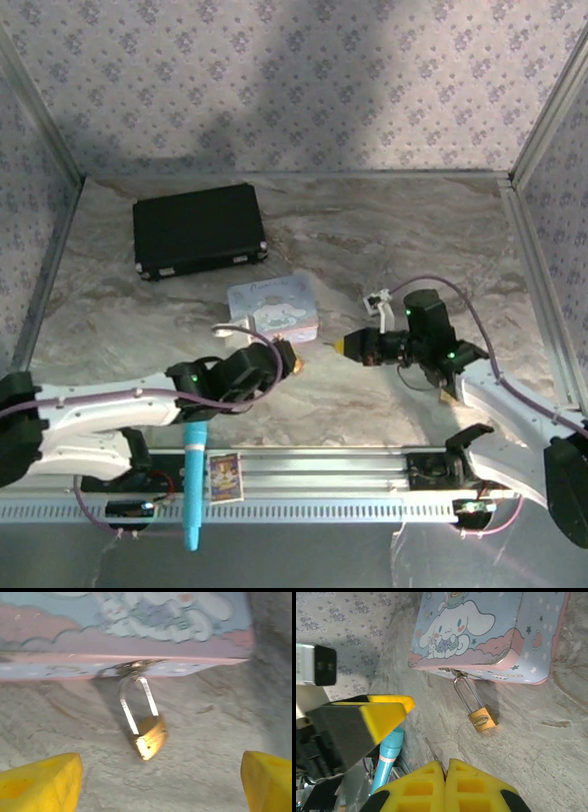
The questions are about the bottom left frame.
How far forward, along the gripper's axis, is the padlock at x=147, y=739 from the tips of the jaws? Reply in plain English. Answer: Along where the gripper points, the separation between its tips and the padlock at x=147, y=739 is 65 mm.
